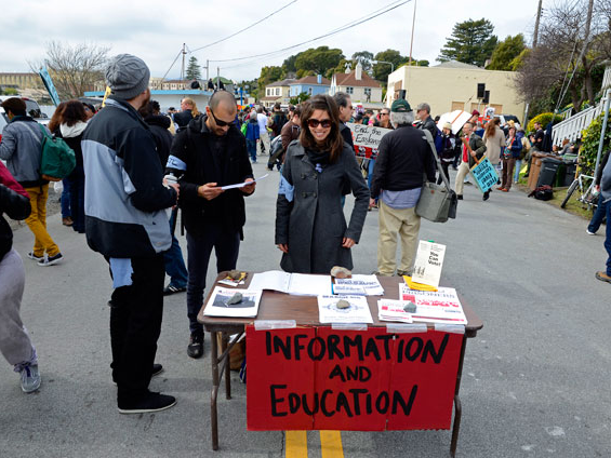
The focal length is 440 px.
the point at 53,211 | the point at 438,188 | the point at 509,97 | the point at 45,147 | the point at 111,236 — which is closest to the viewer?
the point at 111,236

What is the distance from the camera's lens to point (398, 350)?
2.37 metres

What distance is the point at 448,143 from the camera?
37.6 ft

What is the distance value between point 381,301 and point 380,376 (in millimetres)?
415

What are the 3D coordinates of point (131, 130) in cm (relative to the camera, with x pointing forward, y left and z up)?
(244, 95, 54)

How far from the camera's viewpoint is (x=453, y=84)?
3926 centimetres

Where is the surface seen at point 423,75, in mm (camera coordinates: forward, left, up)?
(38955, -10523, 13731)

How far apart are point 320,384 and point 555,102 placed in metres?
33.6

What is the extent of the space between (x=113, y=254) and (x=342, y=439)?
5.85 feet

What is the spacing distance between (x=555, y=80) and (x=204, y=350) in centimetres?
2939

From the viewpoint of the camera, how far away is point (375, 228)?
7899 mm

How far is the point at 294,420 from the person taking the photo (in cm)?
248

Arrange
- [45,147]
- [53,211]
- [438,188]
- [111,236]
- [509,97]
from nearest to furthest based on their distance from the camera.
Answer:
[111,236] → [438,188] → [45,147] → [53,211] → [509,97]

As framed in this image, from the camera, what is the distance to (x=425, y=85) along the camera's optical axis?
129 ft

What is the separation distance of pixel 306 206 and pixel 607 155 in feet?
17.1

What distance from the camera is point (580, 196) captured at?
10.5 metres

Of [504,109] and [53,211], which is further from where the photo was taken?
[504,109]

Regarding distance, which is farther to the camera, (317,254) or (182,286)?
(182,286)

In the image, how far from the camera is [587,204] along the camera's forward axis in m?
9.83

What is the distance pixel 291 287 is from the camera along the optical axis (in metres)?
2.75

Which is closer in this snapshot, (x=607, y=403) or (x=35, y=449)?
(x=35, y=449)

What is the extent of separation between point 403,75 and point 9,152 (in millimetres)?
38127

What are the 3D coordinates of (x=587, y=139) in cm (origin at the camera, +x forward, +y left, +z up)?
(1080, -705, 223)
